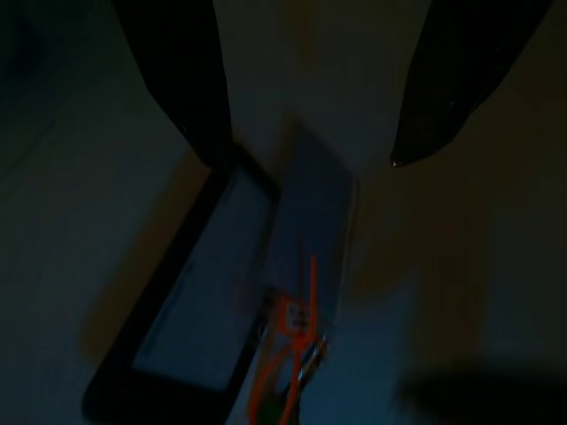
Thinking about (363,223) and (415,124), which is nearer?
(415,124)

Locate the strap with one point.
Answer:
(295,377)

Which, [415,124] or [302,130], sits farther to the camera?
[302,130]

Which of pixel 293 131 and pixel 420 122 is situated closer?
pixel 420 122

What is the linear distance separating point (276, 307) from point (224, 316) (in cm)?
3.1

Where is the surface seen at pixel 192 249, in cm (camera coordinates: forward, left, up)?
(16.0, 4.3, -1.8)

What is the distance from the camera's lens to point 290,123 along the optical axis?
0.21 metres

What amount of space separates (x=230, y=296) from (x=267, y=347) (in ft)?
0.12

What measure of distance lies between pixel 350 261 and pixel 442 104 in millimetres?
165

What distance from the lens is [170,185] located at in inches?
6.26

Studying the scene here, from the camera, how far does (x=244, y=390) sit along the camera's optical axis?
0.571ft

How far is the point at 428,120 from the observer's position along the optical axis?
0.272 feet

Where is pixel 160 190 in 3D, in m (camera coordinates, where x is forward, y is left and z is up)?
(0.157, 0.056, 0.008)

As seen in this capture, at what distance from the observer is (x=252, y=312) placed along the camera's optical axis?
17.9 cm

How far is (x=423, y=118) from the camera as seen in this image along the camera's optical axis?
0.08 m

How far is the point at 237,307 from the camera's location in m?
0.17

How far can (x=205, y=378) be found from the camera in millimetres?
160

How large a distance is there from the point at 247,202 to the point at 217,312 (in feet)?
0.19
